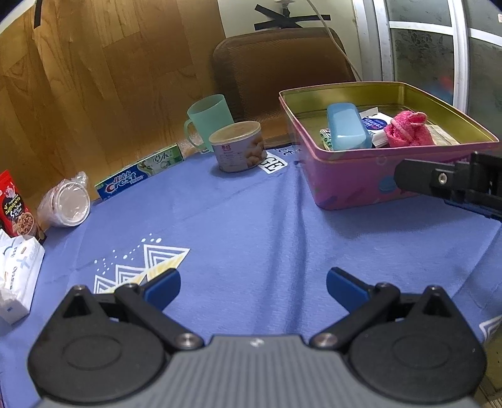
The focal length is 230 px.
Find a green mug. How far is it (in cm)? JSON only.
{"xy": [209, 121], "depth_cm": 41.1}
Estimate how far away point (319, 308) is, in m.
0.167
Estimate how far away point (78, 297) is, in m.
0.071
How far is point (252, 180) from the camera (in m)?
0.322
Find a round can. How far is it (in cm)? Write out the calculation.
Location: (238, 146)
Edges: (215, 155), (262, 139)
Span in pixels = √((262 − 215)² + (155 − 139)²) = 50 px
Real span ≈ 7.7 cm
Depth = focal length × real span ÷ span in pixels = 230 × 7.7 ÷ 50 = 35.4 cm
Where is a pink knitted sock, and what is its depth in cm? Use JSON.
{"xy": [408, 130], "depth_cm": 23.4}
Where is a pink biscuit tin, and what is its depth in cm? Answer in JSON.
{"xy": [355, 179], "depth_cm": 21.7}
